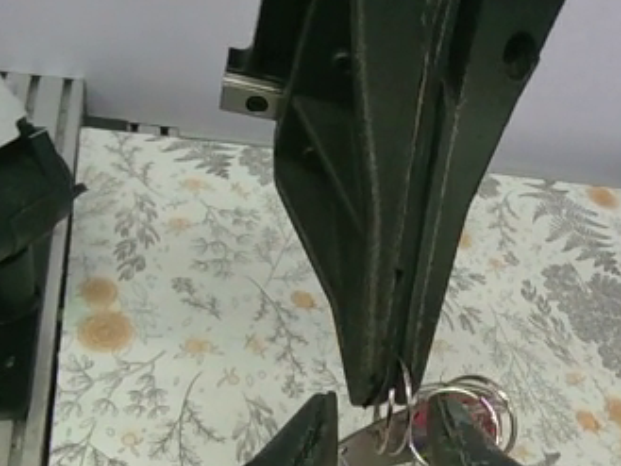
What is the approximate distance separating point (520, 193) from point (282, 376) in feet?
1.299

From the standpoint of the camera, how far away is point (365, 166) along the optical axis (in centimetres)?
15.9

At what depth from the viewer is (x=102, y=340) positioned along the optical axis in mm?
558

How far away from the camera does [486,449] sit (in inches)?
4.14

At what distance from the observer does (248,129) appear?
83.7cm

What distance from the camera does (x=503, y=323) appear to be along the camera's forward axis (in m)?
0.663

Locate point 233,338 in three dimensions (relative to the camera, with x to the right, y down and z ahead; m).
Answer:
(-0.060, 0.083, 0.584)

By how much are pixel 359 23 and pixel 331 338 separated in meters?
0.469

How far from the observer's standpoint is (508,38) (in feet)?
0.517

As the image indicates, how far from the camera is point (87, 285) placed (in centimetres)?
59.4

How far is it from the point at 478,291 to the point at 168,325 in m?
0.289

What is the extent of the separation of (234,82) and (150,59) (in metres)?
0.610

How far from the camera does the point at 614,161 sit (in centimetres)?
94.5

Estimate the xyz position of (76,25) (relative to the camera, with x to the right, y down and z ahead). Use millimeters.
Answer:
(-222, -197, 757)

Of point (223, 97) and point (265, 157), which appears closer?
point (223, 97)

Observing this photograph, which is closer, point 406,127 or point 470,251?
point 406,127

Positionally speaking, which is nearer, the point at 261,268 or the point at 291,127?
the point at 291,127
